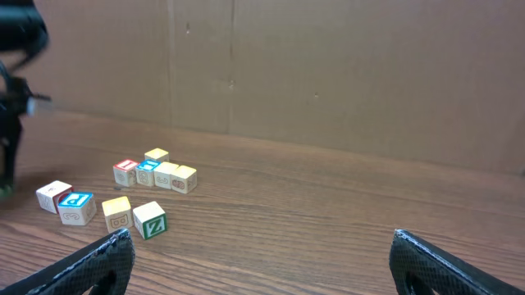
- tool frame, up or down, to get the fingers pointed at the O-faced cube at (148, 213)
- Down.
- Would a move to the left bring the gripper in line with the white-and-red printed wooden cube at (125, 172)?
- Yes.
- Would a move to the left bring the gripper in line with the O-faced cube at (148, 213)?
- Yes.
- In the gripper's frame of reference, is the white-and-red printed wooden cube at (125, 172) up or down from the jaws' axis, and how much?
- Down by 13.8 centimeters.
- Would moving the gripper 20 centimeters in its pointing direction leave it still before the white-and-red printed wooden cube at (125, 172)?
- Yes.
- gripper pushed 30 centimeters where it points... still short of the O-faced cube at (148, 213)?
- No.
